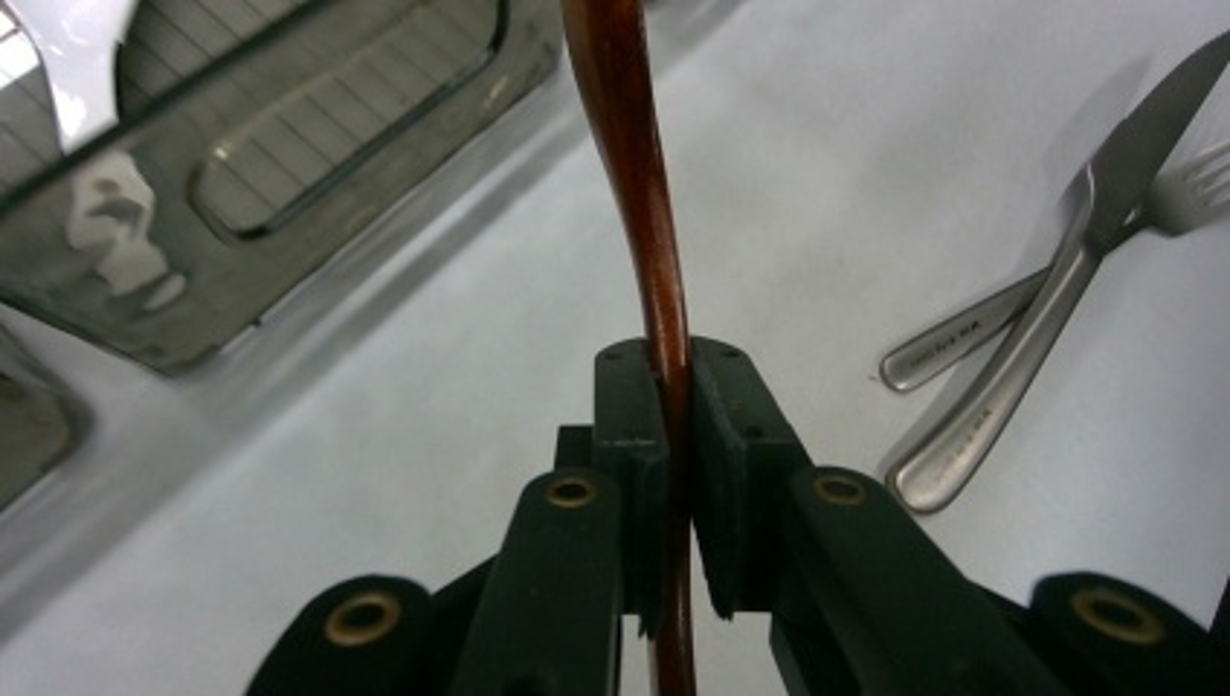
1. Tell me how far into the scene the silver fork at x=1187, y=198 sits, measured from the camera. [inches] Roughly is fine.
9 inches
